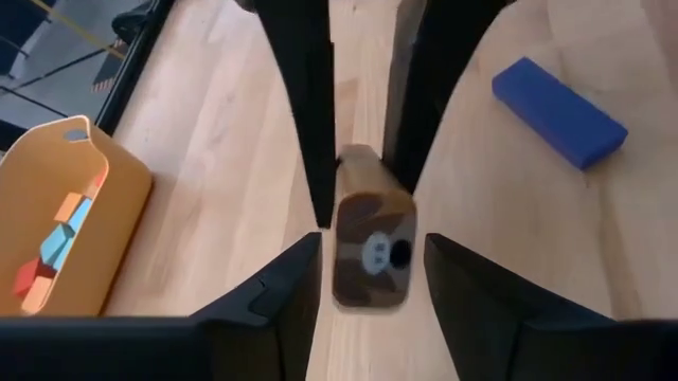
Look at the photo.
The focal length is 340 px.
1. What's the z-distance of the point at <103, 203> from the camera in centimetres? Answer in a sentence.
It's about 29.7 cm away.
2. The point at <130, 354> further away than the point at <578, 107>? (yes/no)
No.
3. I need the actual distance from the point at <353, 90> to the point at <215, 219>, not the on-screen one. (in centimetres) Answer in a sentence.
I'd say 15.9 cm.
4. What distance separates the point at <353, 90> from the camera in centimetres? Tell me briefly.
Somewhere near 28.5 cm.
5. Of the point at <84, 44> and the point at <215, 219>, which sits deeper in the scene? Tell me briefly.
Probably the point at <84, 44>.
